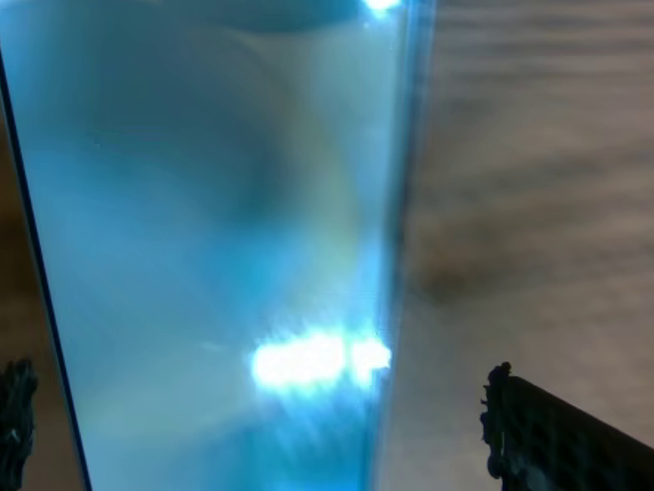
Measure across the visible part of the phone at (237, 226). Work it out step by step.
Actual size ≈ 8.0 cm
Edge pixels: (30, 226), (399, 226)
Apparent size = 399 − 30 = 369 px
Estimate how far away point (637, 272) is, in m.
0.11
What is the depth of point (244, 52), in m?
0.09
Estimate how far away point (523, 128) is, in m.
0.10
